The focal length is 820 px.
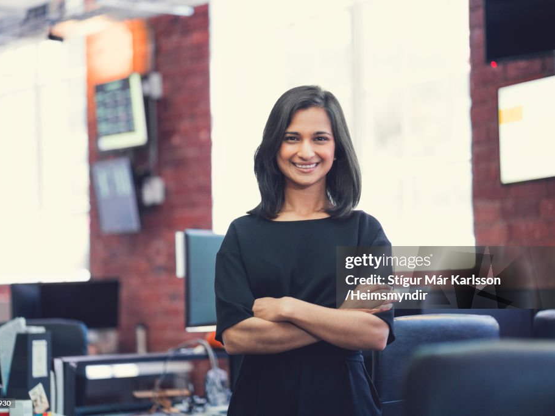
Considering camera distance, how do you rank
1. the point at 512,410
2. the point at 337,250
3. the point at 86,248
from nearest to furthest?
the point at 512,410 < the point at 337,250 < the point at 86,248

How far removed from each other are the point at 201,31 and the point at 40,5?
1281 millimetres

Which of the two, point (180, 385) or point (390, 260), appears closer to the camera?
point (390, 260)

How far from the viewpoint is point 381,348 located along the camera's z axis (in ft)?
5.07

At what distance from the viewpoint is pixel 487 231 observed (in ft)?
13.4

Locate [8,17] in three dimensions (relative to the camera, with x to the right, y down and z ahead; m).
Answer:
(-2.08, -1.47, 6.29)

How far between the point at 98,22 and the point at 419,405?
5.27 meters

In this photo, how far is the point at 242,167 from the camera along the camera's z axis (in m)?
5.64

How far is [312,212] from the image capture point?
163cm

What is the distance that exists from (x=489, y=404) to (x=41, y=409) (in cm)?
170

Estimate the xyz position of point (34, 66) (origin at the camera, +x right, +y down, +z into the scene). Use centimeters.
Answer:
(-226, -131, 757)

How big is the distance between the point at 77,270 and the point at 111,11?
7.98ft

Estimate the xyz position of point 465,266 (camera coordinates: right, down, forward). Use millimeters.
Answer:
(506, 157, 2195)

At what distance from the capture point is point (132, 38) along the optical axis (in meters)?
6.20

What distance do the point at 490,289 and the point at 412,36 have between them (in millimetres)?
2872

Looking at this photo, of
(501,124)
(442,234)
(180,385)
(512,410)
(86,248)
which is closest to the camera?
(512,410)

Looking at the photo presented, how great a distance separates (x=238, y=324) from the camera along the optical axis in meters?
1.57

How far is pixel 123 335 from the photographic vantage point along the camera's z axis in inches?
243

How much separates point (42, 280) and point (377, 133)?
3.73 m

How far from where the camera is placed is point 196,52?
229 inches

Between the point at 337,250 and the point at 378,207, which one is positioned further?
the point at 378,207

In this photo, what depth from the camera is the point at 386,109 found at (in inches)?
195

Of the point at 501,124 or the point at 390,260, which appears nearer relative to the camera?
the point at 390,260
